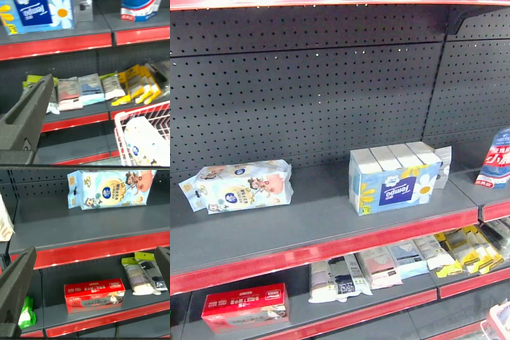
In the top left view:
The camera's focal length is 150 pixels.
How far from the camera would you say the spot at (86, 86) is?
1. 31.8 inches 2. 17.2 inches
1
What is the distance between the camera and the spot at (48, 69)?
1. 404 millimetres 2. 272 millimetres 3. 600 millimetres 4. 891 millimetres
4
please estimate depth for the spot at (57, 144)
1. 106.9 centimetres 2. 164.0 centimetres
1
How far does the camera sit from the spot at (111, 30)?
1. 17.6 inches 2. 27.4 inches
1
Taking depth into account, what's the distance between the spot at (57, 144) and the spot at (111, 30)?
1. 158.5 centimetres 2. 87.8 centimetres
2
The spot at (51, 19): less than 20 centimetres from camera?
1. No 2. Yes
1
